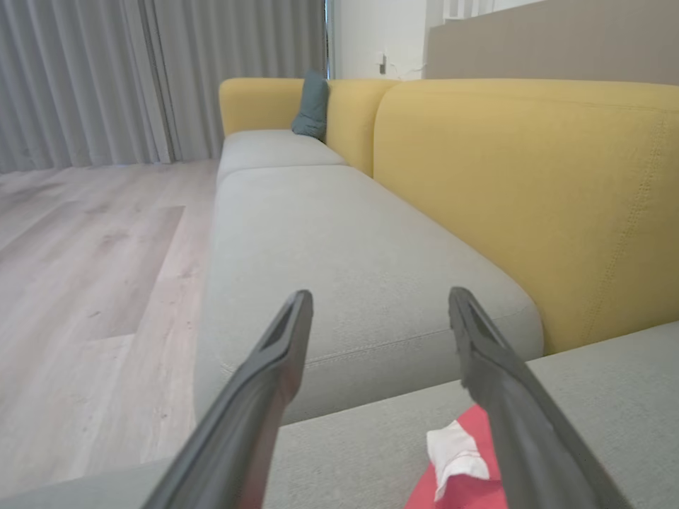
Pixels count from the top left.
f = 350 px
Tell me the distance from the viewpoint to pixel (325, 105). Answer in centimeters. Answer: That's 212.1 cm.
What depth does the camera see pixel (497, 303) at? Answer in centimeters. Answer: Looks like 54.5 cm.
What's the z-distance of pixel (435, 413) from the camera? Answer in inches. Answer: Depth: 13.1 in.
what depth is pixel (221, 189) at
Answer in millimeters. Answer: Roughly 1202 mm.
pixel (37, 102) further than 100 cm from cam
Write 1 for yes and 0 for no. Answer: 1
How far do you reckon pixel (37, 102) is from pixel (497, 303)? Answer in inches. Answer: approx 145.8 in
